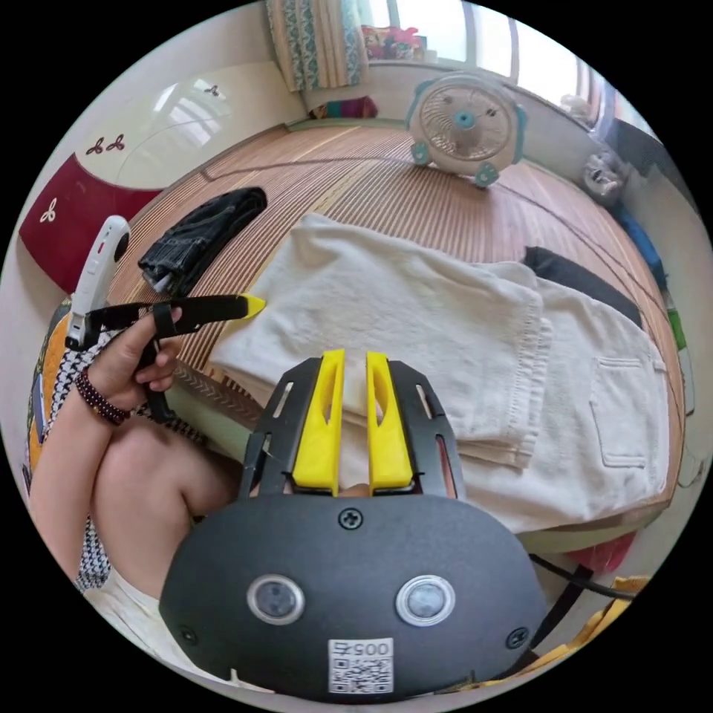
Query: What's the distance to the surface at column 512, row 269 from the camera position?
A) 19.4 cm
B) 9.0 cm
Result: A
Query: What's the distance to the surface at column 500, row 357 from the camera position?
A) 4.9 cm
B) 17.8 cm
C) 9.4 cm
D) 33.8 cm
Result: B
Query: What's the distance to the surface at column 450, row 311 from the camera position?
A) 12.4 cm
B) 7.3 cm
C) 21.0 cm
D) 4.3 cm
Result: C
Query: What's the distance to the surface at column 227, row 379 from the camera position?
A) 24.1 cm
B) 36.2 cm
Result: A
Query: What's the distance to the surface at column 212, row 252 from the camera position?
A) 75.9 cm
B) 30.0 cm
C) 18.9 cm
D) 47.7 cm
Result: B
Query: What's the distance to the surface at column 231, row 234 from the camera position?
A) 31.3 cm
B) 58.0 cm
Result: A
